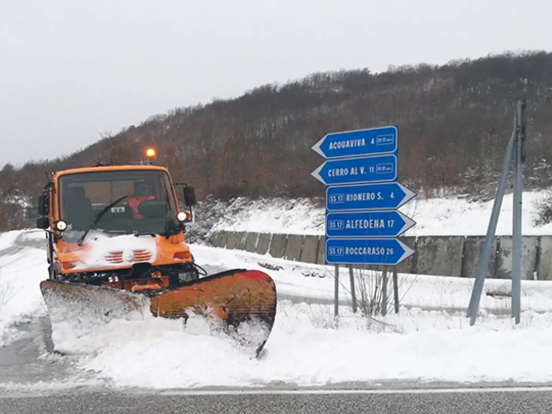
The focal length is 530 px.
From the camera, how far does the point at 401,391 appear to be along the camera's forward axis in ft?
16.8

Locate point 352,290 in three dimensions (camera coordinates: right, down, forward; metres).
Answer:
(1.25, 1.37, 8.78)

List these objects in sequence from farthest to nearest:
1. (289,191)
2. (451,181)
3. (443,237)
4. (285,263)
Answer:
(289,191), (451,181), (285,263), (443,237)

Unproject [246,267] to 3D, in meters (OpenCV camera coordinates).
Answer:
(-1.19, 2.47, 21.64)

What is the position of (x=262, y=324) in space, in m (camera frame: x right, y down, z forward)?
(-0.16, 1.36, 6.16)

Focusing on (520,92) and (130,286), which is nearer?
(130,286)

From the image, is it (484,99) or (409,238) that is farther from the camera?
(484,99)

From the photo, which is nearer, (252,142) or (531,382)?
(531,382)

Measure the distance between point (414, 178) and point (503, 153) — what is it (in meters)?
5.63

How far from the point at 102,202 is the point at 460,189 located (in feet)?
74.3

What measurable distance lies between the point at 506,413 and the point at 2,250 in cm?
3780

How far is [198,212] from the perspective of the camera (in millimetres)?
42200

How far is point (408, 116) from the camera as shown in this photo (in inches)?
2765

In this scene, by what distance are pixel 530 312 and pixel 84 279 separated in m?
7.70

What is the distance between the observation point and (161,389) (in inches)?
204

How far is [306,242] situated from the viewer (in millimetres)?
21669

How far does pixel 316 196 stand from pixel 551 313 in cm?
2413

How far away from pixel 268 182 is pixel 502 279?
2692cm

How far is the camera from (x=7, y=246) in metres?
39.2

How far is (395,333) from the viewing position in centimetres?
703

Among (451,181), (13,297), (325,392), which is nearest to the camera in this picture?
(325,392)

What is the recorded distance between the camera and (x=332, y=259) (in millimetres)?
8668

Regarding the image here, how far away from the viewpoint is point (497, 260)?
606 inches
